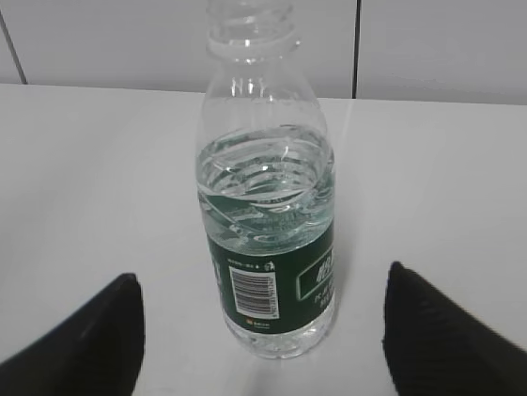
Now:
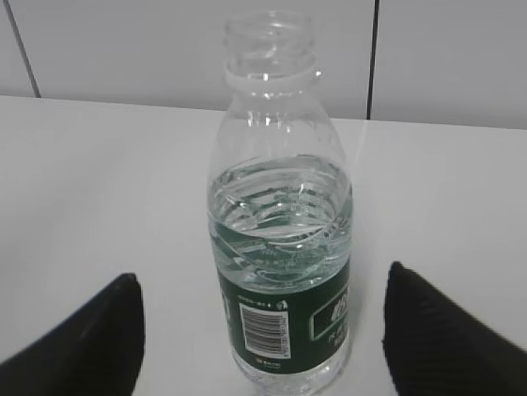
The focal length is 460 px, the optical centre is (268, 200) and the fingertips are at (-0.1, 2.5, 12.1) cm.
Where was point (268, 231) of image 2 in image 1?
[255, 196]
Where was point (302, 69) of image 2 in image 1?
[282, 35]
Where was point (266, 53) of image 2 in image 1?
[247, 18]
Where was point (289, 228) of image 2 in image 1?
[275, 194]
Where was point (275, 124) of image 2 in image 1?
[258, 92]
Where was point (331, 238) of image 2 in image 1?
[314, 202]
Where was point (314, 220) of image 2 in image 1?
[298, 186]
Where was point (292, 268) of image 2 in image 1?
[278, 231]
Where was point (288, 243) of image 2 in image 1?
[273, 204]
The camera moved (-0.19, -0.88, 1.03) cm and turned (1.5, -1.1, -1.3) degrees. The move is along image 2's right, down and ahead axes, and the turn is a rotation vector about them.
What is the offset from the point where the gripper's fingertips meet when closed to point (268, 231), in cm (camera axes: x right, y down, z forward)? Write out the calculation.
In image 1: (255, 196)
Lens distortion: small
Corrected for the turn = (255, 196) rotated by (-1.5, 1.1, 1.3) degrees = (264, 208)
Parallax in y = 208 - 231 = -23 px
Pixels from centre = 208 - 200 = 8 px
Depth = (focal length * move down - pixels from centre * move ahead) / parallax = (460 * (-0.88) - 8 * 1.03) / (-23) = (-404.8 - 8.24) / (-23) = -413.04 / (-23) = 18.0 cm
Right of the camera = (x - centre x) * depth / focal length = (268 - 268) * 18.0 / 460 = 0.0 cm
Down from the camera = (y - centre y) * depth / focal length = (231 - 200) * 18.0 / 460 = 1.2 cm
Offset = (right, down, depth) - fingertips = (0.0, 1.2, 18.0) - (-0.1, 2.5, 12.1) = (0.1, -1.3, 5.9) cm
Between the fingers? no
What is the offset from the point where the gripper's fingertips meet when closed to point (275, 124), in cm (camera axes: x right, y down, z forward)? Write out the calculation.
In image 1: (258, 92)
Lens distortion: small
Corrected for the turn = (258, 92) rotated by (-1.5, 1.1, 1.3) degrees = (269, 105)
Parallax in y = 105 - 124 = -19 px
Pixels from centre = 105 - 200 = -95 px
Depth = (focal length * move down - pixels from centre * move ahead) / parallax = (460 * (-0.88) - (-95) * 1.03) / (-19) = (-404.8 - (-97.85)) / (-19) = -306.95 / (-19) = 16.2 cm
Right of the camera = (x - centre x) * depth / focal length = (275 - 268) * 16.2 / 460 = 0.2 cm
Down from the camera = (y - centre y) * depth / focal length = (124 - 200) * 16.2 / 460 = -2.7 cm
Offset = (right, down, depth) - fingertips = (0.2, -2.7, 16.2) - (-0.1, 2.5, 12.1) = (0.3, -5.2, 4.1) cm
Between the fingers? no
